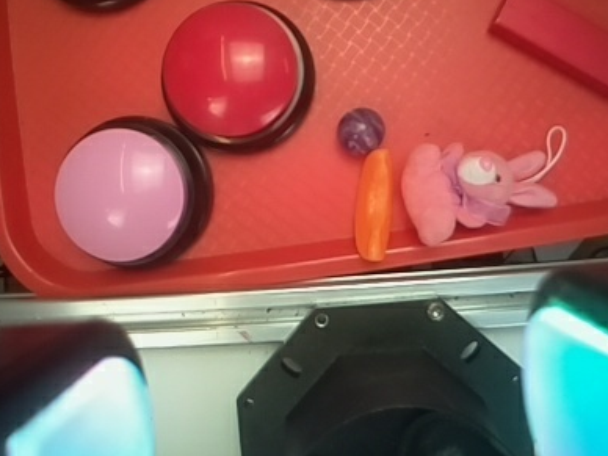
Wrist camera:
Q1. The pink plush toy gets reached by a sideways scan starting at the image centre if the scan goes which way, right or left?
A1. right

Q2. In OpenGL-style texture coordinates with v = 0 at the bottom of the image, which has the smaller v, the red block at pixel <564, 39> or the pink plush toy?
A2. the pink plush toy

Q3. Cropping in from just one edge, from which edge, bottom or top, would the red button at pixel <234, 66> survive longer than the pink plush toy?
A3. bottom

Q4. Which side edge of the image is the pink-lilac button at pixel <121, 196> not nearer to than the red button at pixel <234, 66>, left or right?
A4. right

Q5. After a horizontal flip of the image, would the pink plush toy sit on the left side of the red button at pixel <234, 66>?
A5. yes

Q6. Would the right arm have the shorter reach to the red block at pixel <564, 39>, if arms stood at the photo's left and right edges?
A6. yes

